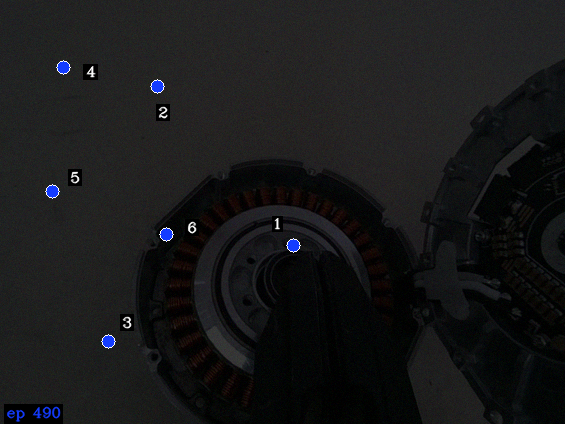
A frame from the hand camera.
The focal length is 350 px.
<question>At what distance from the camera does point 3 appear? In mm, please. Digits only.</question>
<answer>114</answer>
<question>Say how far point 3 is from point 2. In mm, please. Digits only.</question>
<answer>122</answer>
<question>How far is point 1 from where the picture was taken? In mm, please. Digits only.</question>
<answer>116</answer>
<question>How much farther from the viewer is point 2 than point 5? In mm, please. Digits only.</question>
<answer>38</answer>
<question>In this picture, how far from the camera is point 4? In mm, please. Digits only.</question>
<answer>169</answer>
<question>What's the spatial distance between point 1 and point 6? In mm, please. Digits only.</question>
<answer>41</answer>
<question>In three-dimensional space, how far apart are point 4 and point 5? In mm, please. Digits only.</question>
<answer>72</answer>
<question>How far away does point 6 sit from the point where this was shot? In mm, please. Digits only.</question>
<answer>111</answer>
